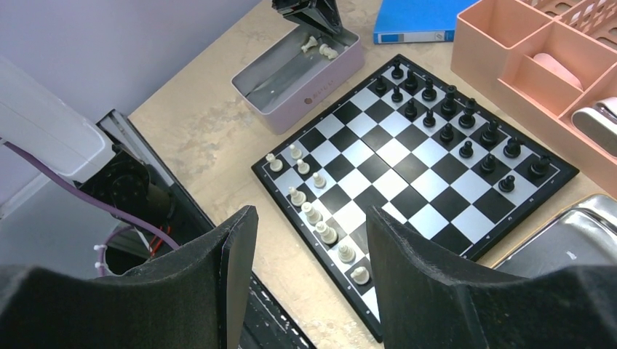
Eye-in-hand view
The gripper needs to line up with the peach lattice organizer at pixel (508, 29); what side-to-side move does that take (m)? Probably 0.249 m right.
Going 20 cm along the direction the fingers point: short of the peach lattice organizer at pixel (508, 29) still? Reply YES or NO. YES.
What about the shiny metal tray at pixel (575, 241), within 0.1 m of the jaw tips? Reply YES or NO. NO.
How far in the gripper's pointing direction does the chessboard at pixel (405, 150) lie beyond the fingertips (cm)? 19.7 cm forward.
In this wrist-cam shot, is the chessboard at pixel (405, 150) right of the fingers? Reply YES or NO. YES.
